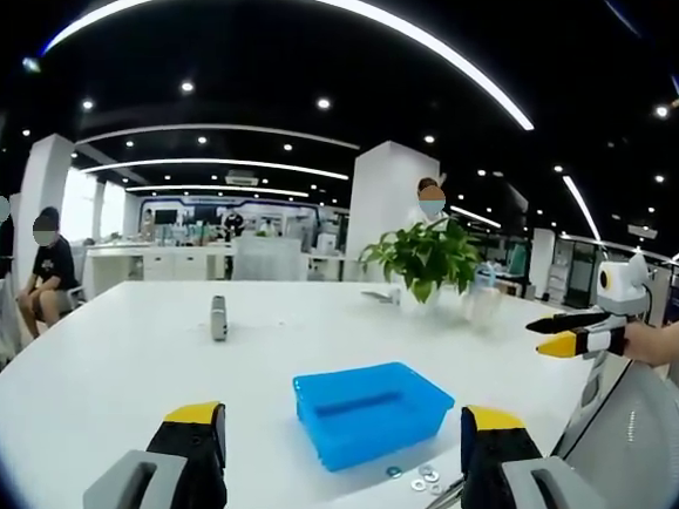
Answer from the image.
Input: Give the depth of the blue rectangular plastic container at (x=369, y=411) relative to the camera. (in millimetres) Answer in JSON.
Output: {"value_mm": 282}
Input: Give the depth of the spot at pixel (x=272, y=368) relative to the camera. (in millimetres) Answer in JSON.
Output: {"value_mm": 376}
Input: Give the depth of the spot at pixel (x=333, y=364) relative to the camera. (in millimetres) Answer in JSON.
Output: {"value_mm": 417}
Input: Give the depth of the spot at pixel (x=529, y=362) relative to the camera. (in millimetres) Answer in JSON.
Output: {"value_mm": 425}
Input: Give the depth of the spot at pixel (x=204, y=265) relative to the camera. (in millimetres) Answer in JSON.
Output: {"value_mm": 2221}
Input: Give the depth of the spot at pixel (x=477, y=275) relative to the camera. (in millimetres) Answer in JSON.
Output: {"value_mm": 732}
